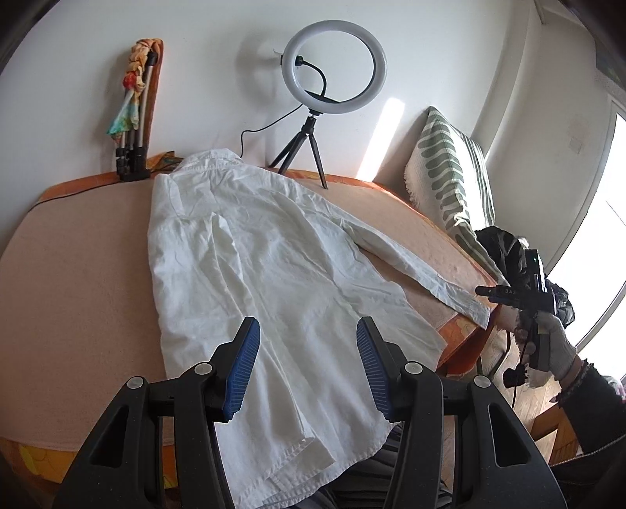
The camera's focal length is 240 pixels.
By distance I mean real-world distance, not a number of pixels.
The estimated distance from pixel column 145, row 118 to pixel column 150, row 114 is 1.4 cm.
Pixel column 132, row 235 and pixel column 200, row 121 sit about 36.2 cm from each other.
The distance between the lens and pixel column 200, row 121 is 49.0 cm.
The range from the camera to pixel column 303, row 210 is 43.9 cm.
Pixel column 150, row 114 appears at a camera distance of 37.6 cm.
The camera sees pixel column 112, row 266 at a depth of 24.4 cm.
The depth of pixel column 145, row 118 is 37.3 cm.
